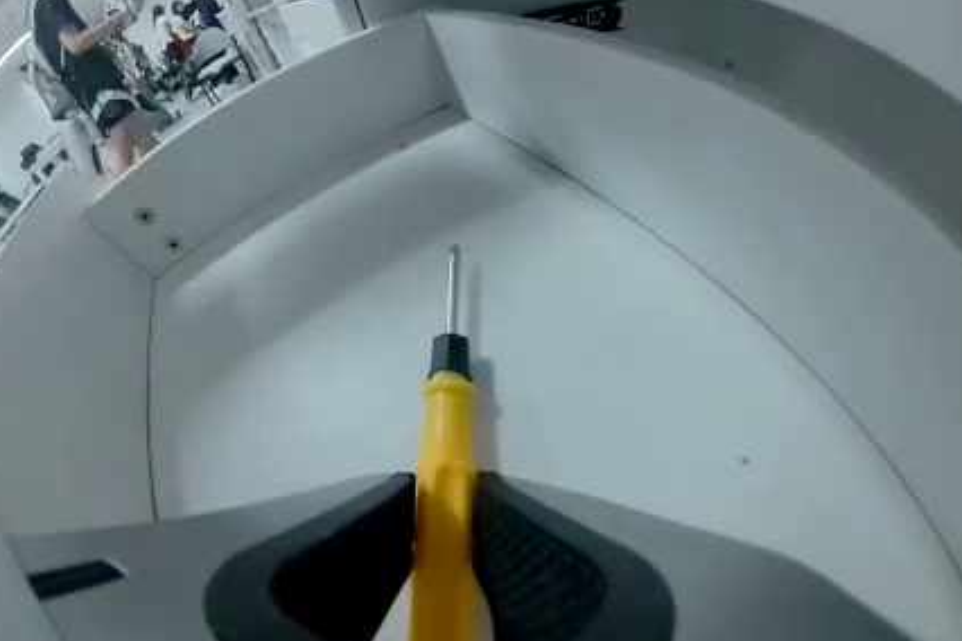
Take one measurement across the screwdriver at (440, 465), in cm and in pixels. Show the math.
Physical size ≈ 1.9 cm
Opposite edges: (419, 464), (475, 467)
Size in the image = √((475 − 419)² + (467 − 464)²) = 56 px
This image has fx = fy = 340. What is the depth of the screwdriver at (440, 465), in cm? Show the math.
Depth = focal length × physical size ÷ size in the image = 340 × 1.9 ÷ 56 = 11.5 cm
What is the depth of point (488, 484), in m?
0.098
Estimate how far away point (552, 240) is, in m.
0.163
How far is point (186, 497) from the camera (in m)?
0.127
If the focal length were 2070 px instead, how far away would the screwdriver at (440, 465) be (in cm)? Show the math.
Depth = focal length × physical size ÷ size in the image = 2070 × 1.9 ÷ 56 = 70.2 cm
